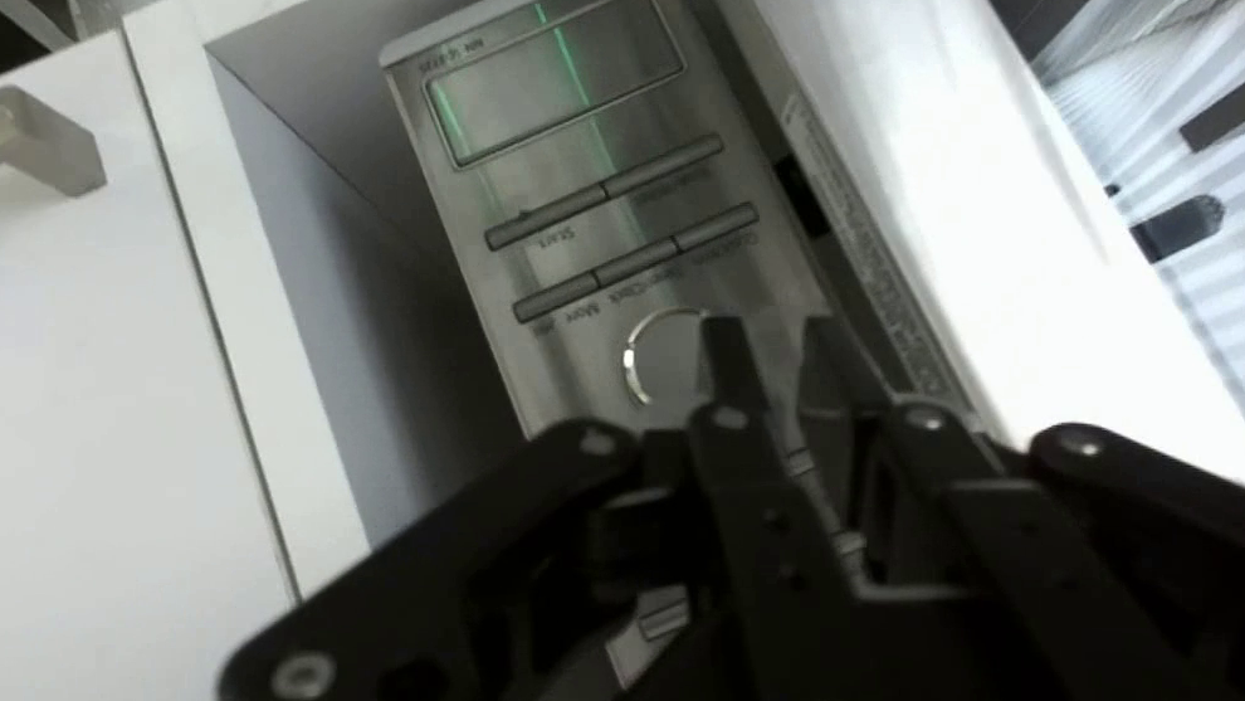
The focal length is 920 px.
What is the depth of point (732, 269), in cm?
23.9
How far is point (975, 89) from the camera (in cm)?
20.7
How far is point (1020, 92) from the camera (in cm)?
20.6
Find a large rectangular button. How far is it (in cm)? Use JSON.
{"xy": [652, 254], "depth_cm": 24.1}
